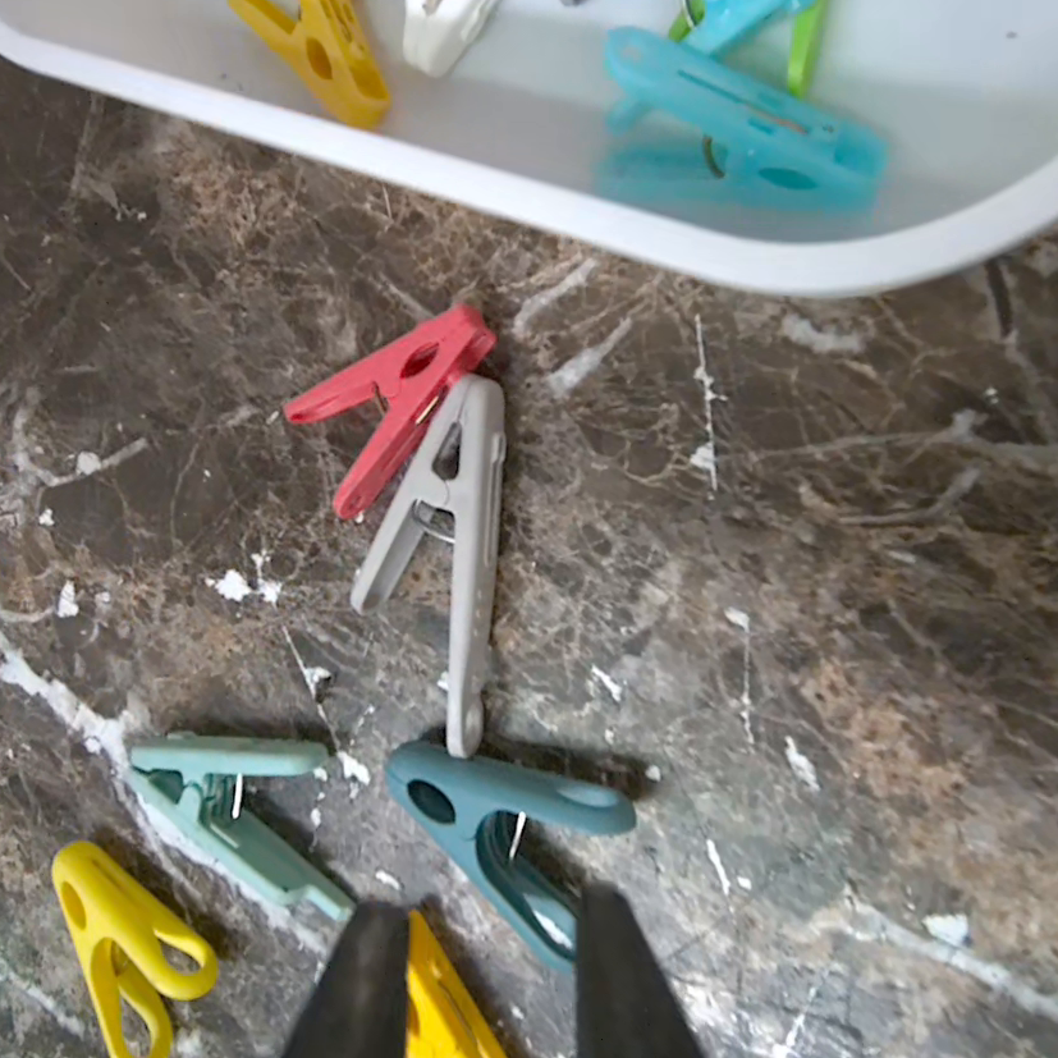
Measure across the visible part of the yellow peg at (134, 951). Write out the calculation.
Actual size: about 3.2 cm
Edge pixels: (85, 968), (194, 932)
Size in pixels = sqrt((194 - 85)^2 + (968 - 932)^2) = 115 px
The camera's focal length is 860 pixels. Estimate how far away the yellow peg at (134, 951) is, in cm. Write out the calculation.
Depth = focal length * actual size / size in pixels = 860 * 3.2 / 115 = 23.9 cm
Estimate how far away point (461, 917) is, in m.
0.202
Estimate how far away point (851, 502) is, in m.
0.170
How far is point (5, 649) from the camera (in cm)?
26.9
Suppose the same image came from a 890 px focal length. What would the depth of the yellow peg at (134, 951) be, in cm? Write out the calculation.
Depth = focal length * actual size / size in pixels = 890 * 3.2 / 115 = 24.8 cm
